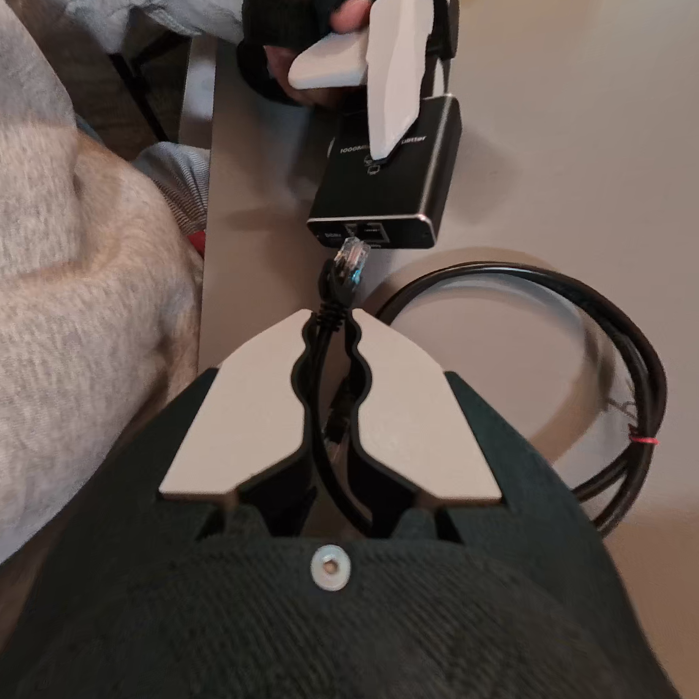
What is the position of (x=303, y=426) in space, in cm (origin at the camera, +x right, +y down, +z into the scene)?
(-1.1, 1.7, 7.9)

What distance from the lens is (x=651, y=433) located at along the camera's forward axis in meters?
0.16

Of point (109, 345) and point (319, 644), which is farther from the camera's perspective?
point (109, 345)

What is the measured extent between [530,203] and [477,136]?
0.06 metres

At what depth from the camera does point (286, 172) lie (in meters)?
0.21

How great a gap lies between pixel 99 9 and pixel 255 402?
283 mm

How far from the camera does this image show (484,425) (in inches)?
3.24

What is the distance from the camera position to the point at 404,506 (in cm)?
7.1

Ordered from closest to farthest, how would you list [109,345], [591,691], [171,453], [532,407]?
1. [591,691]
2. [171,453]
3. [109,345]
4. [532,407]

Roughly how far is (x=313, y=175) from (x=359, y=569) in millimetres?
213

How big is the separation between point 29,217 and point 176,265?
6.3 cm

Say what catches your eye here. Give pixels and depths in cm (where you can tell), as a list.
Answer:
- switch (384, 186): 12.8 cm
- red tie (643, 440)
- clear plug (351, 254)

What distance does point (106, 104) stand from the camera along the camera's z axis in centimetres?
103.2

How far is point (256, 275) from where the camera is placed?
0.19 metres

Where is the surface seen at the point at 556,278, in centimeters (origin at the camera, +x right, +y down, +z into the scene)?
(10.6, -3.7, 18.0)

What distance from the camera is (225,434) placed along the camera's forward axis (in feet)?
0.25

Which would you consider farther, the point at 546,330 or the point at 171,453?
the point at 546,330

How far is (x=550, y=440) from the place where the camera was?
17.3 centimetres
